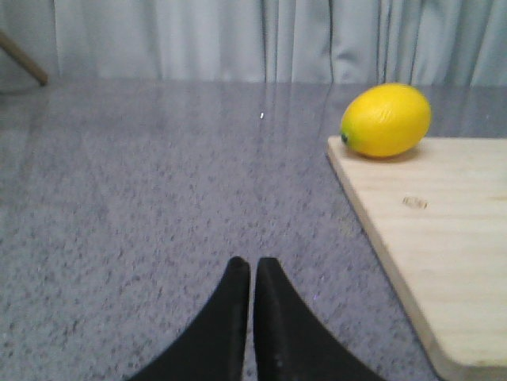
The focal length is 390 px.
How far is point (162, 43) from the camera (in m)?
0.70
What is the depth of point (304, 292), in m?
0.23
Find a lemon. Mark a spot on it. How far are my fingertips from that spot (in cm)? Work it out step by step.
Where the fingertips would meet: pixel (252, 285), depth ≈ 11.6 cm
Lemon: pixel (386, 121), depth ≈ 33.4 cm
Forward = object depth - fingertip depth = 33.4 - 11.6 = 21.8 cm
Right of the fingertips ≈ 11.3 cm
Down from the fingertips ≈ -7.9 cm
Total distance = √(forward² + right² + down²) = √(21.8² + 11.3² + (-7.9)²) = 25.8 cm
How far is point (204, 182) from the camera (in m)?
0.36
